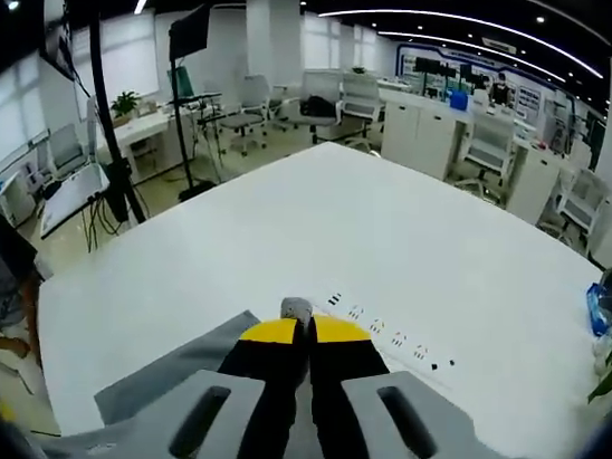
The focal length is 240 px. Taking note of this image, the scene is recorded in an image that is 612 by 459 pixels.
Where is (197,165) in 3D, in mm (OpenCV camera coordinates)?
(-1345, -774, 2634)

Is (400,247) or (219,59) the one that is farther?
(219,59)

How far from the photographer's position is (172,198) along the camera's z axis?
2.104 meters

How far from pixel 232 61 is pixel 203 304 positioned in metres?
5.047

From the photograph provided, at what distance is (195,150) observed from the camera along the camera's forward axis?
9.853 ft

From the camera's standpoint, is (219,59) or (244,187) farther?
(219,59)

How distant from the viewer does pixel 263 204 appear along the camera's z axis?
0.602 meters

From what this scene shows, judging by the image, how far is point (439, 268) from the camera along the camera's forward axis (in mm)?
429

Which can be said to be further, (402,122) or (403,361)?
(402,122)

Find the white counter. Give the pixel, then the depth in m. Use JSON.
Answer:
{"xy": [398, 241], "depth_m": 0.492}

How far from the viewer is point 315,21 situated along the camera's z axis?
155.75 inches

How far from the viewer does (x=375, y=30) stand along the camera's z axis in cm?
497.8

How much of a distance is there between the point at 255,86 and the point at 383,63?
4.972 m

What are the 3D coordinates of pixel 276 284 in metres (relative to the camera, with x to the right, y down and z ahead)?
(-0.052, 0.097, 0.411)

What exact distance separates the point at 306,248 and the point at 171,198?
214.2 cm

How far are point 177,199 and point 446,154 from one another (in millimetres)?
2794

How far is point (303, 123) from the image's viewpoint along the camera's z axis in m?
2.286

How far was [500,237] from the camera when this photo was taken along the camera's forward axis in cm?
48.8
